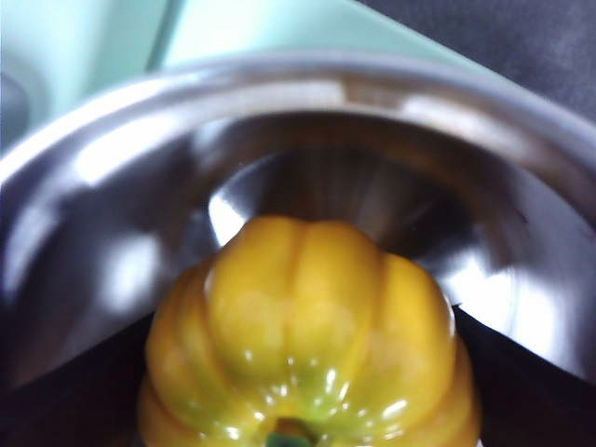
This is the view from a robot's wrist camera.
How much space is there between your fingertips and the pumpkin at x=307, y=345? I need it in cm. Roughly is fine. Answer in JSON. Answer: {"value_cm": 5}
